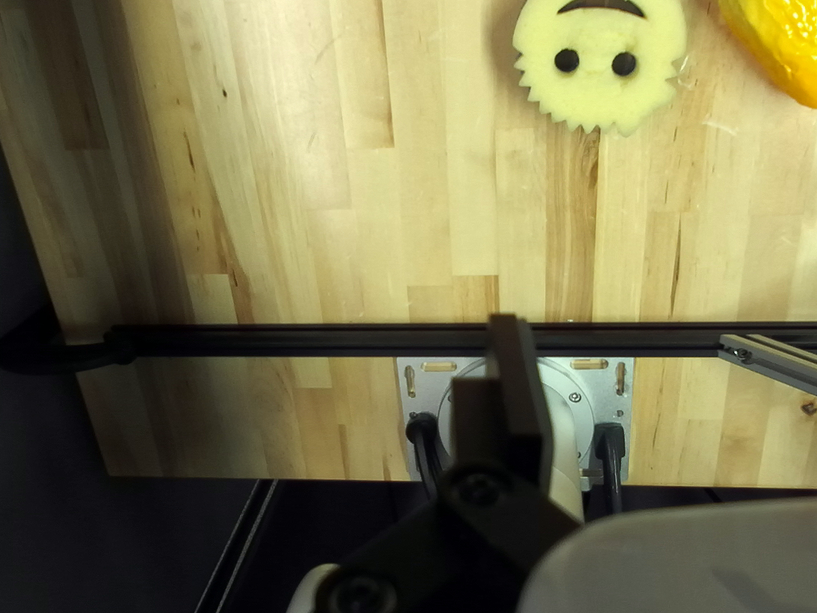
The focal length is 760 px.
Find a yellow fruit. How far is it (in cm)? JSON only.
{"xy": [791, 11], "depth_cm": 42.8}
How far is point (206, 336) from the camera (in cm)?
61.5
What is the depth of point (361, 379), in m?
0.63
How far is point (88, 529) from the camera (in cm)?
72.1
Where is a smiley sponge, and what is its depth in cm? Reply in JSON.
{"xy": [600, 21], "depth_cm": 45.2}
